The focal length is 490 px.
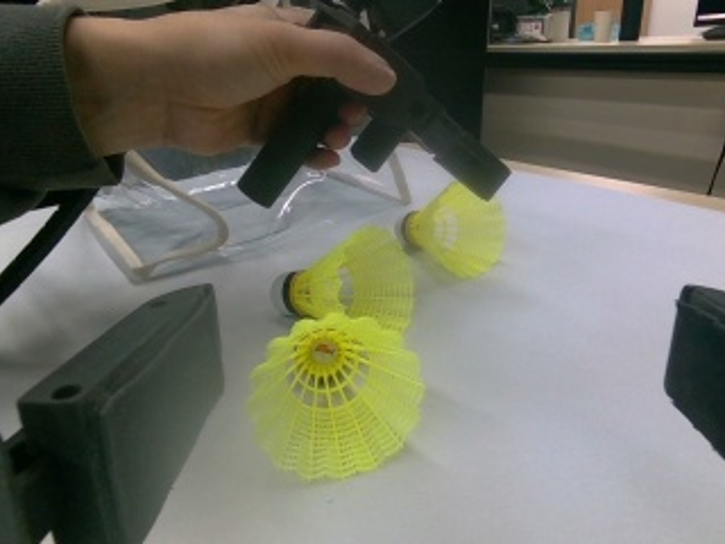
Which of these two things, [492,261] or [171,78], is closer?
[171,78]

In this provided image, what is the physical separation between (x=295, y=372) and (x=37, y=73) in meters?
0.162

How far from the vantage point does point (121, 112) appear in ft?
0.771

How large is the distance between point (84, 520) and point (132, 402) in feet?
0.049

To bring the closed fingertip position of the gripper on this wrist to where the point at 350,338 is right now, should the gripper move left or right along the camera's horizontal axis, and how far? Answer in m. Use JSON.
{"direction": "left", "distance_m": 0.023}

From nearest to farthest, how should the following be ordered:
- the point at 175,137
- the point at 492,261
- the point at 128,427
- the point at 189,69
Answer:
the point at 128,427, the point at 189,69, the point at 175,137, the point at 492,261

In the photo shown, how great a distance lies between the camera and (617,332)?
253 mm

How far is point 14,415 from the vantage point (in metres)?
0.240

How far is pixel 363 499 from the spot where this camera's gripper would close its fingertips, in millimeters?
103

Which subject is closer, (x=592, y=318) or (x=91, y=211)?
(x=592, y=318)

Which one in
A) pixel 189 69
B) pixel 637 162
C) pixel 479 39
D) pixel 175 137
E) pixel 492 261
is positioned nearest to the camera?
pixel 189 69

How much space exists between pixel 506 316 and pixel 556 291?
4.5cm

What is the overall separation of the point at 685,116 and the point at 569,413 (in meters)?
1.544

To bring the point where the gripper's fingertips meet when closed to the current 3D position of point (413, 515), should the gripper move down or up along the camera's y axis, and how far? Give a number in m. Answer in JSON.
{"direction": "down", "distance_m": 0.077}

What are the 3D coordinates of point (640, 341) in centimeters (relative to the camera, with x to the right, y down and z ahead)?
(14.4, 3.6, 24.4)

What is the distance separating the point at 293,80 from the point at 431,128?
0.083m

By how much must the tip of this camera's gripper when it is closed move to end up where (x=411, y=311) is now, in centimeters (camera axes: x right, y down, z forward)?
(1.2, 1.5, 18.2)

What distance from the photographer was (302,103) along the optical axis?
0.872 feet

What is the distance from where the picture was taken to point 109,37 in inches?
8.72

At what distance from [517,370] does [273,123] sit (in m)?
0.187

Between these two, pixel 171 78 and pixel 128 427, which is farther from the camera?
pixel 171 78

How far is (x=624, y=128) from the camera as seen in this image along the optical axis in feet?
4.988

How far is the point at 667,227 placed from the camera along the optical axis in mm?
369

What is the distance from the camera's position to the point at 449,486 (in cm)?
18.0

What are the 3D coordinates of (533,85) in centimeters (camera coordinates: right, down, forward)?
(61.4, -66.9, 171.3)

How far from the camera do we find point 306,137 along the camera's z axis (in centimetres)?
27.1

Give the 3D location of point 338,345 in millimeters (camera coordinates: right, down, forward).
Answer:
(-10, 33, 225)
